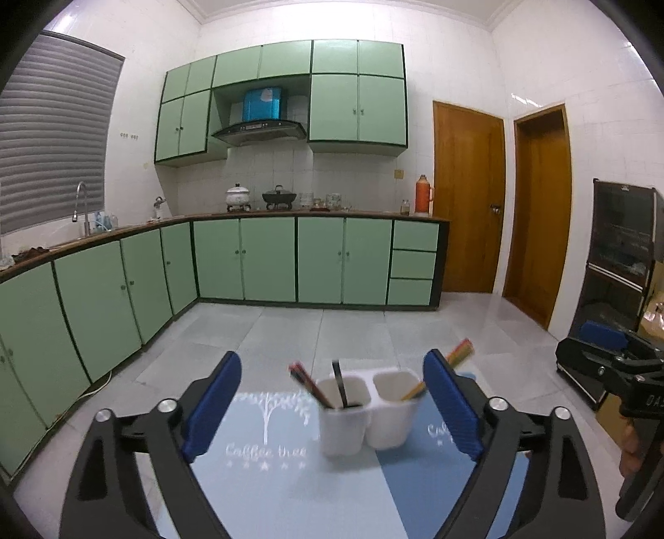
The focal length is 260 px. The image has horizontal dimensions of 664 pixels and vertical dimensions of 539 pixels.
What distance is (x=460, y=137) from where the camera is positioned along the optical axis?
2.060m

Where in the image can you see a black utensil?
[340,384]

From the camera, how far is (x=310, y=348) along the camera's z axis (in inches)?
60.97

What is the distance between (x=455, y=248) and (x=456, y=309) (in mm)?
692

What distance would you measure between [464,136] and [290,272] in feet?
7.267

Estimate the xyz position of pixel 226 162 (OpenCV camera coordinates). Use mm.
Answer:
(-1082, -1223, 2243)

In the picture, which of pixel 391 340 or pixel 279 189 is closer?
pixel 391 340

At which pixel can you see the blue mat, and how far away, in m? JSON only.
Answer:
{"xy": [266, 477], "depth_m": 0.282}

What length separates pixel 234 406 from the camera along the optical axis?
417 millimetres

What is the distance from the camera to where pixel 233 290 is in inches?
82.53

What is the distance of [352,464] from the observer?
31.5cm

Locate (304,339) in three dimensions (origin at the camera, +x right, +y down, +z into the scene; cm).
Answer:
(-18.1, 38.1, 164.0)

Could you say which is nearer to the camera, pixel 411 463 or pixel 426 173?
pixel 411 463

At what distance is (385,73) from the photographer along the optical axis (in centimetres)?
153.7

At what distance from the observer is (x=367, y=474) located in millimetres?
296

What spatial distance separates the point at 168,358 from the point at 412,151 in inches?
103.91

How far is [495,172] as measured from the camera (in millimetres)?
2143

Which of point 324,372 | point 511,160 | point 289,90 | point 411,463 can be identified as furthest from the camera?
point 511,160

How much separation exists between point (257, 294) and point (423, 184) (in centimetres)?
166.7

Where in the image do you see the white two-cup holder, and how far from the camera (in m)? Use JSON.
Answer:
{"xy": [367, 411], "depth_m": 0.294}
